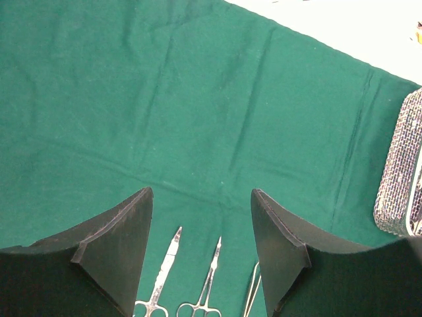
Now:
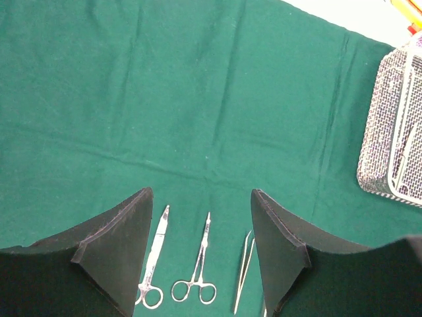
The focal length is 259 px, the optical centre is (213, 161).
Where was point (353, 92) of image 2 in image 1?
[374, 128]
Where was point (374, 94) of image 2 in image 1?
[396, 131]
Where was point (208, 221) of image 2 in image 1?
[219, 245]
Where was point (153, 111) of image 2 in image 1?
[175, 135]
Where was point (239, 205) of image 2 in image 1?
[251, 232]
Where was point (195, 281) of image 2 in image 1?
[201, 304]
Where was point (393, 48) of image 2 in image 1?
[419, 87]
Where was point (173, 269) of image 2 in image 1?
[180, 291]
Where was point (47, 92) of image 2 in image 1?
[79, 111]
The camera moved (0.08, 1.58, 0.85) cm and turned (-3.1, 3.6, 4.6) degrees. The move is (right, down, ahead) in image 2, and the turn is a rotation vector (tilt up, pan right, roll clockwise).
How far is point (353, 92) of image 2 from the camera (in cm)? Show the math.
In image 1: (374, 128)
Lens distortion: small
Without the rotation = (374, 128) rotated by (3.1, -3.6, -4.6) degrees = (350, 103)
Shift in y = 103 − 92 = 11 px
Pixels from centre = 103 − 161 = -58 px
Depth = (focal length × move down − pixels from centre × move ahead) / shift = (259 × 1.58 − (-58) × 0.85) / 11 = (409.22 − (-49.3)) / 11 = 458.52 / 11 = 41.7 cm
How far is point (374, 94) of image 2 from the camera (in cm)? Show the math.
In image 1: (396, 131)
Lens distortion: small
Without the rotation = (396, 131) rotated by (3.1, -3.6, -4.6) degrees = (371, 105)
Shift in y = 105 − 94 = 11 px
Pixels from centre = 105 − 161 = -56 px
Depth = (focal length × move down − pixels from centre × move ahead) / shift = (259 × 1.58 − (-56) × 0.85) / 11 = (409.22 − (-47.6)) / 11 = 456.82 / 11 = 41.5 cm
